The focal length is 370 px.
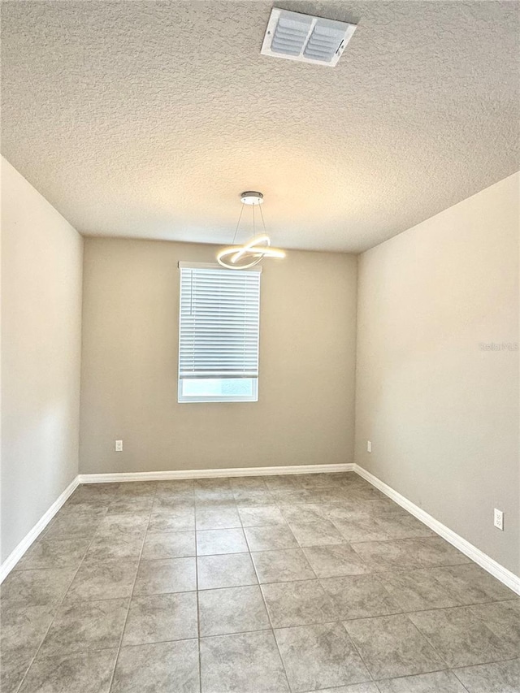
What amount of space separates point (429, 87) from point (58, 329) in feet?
10.1

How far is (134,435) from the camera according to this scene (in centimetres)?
399

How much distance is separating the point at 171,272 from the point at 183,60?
2.73 m

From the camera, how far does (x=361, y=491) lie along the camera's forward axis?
149 inches

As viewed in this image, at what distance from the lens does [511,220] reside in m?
2.34

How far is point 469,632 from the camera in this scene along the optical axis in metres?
1.90

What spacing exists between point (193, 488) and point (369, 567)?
6.32 ft

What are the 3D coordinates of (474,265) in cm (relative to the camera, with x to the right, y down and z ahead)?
(152, -58, 264)

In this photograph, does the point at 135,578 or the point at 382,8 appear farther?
the point at 135,578

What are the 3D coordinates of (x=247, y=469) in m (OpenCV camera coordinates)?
(-0.14, 1.39, 4.21)

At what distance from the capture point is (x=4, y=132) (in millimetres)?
1931

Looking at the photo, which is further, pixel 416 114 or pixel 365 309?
pixel 365 309

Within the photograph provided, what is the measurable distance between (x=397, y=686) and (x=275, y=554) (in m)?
1.13

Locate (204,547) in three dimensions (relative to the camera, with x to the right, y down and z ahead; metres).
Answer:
(-0.40, 1.45, 2.69)

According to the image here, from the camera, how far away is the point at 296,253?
433 centimetres

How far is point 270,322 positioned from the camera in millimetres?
4293

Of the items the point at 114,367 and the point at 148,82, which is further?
the point at 114,367

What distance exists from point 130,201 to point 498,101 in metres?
2.40

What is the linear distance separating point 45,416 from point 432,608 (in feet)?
9.71

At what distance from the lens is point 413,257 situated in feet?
11.0

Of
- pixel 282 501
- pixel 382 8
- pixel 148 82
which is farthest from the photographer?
pixel 282 501

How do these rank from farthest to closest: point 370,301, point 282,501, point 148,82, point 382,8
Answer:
1. point 370,301
2. point 282,501
3. point 148,82
4. point 382,8

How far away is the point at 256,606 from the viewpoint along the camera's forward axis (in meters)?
2.07
